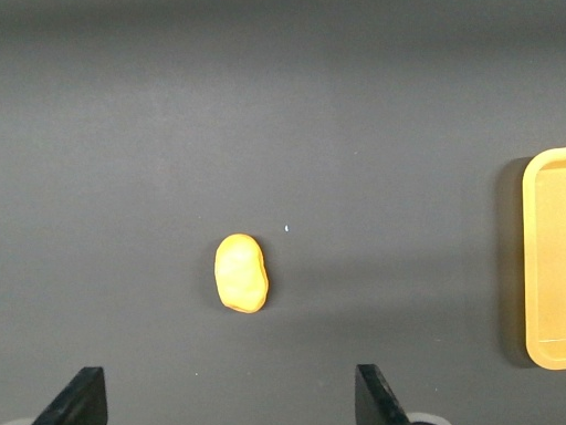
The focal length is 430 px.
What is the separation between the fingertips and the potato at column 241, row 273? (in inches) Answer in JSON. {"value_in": 12.6}
